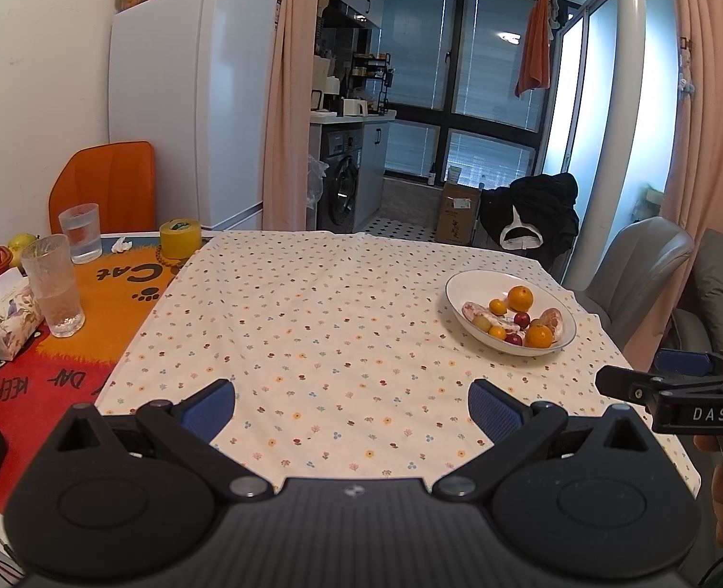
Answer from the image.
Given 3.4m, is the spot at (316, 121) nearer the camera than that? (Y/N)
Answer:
Y
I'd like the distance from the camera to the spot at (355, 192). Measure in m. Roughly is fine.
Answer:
It's roughly 2.30m from the lens.
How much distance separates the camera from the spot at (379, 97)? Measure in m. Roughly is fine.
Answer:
2.62m.
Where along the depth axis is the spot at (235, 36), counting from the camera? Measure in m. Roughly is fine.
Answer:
Estimated at 0.87m.
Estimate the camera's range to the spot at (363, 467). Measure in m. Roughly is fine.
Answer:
About 0.28m from the camera.
